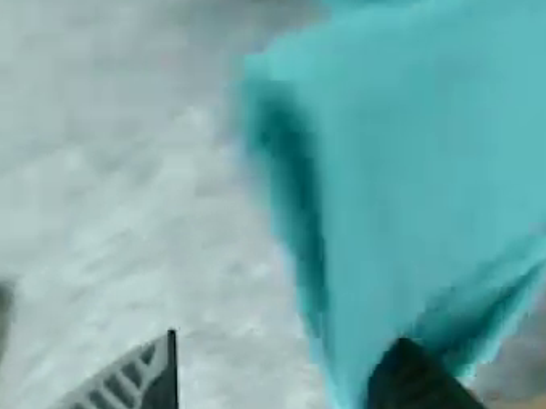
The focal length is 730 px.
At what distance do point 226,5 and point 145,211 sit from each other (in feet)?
0.198

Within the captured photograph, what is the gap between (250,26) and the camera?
0.189m

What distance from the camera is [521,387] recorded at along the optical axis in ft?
0.701

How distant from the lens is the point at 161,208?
0.204m

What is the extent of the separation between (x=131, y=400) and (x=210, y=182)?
102 millimetres

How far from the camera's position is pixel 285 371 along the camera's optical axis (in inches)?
8.73

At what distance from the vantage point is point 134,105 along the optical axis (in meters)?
0.196

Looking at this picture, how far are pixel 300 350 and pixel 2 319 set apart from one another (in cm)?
8.8

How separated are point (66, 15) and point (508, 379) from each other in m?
0.160

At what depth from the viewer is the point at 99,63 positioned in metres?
0.192

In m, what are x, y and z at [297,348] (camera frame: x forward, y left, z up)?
(0.219, -0.007, -0.044)

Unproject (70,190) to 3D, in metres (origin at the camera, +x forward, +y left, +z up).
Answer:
(0.203, 0.057, 0.004)

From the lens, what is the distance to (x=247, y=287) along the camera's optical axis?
212 mm

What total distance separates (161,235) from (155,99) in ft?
0.128

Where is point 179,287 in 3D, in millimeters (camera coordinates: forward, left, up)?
(212, 28, -24)

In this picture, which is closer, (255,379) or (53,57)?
(53,57)

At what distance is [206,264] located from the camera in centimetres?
21.0

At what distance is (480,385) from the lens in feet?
0.708
